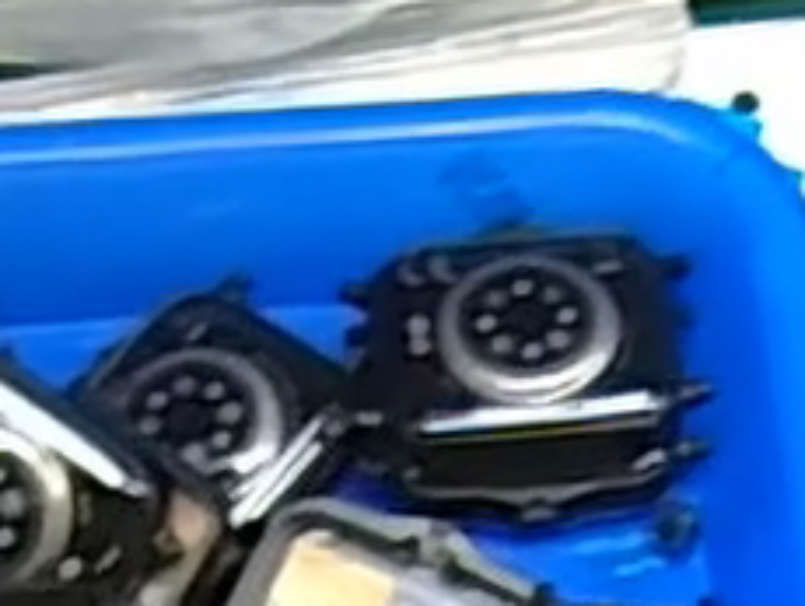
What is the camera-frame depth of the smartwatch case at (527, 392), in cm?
33.6
